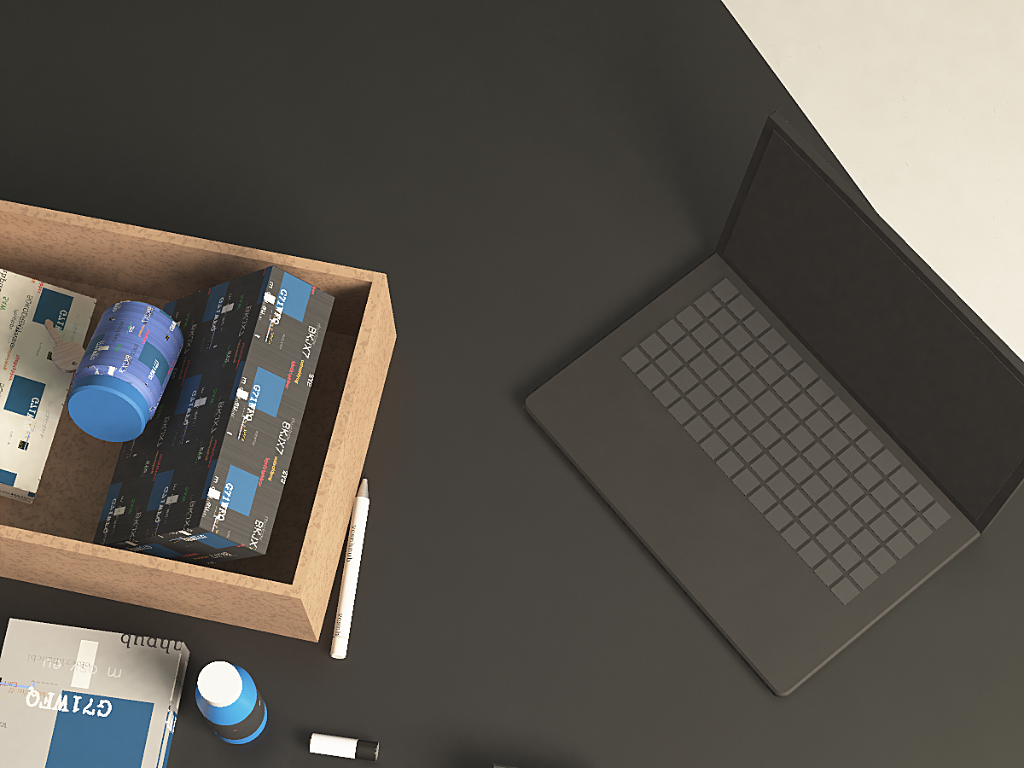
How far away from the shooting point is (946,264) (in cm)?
265.1

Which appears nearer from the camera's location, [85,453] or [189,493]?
[189,493]

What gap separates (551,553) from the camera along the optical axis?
5.459 ft

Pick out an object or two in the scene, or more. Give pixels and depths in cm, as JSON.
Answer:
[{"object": "marker", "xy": [351, 572], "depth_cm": 164.9}, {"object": "laptop", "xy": [796, 419], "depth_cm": 168.9}]

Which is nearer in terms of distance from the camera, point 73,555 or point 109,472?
point 73,555

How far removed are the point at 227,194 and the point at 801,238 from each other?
48.4 cm

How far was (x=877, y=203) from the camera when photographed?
2.683 meters

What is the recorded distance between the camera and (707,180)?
1782 mm

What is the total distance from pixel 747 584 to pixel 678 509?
0.080 meters

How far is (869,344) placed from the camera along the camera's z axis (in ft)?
5.361

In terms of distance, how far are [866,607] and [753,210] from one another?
0.317m

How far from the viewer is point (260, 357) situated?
1564mm

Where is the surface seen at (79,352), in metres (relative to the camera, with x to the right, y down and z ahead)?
(-0.338, -0.025, 1.679)

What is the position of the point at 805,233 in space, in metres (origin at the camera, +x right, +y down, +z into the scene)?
(0.222, -0.114, 1.624)

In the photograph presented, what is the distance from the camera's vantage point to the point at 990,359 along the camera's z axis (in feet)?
4.990

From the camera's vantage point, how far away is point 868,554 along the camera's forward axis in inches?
64.84

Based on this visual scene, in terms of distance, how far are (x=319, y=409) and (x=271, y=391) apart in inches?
5.71
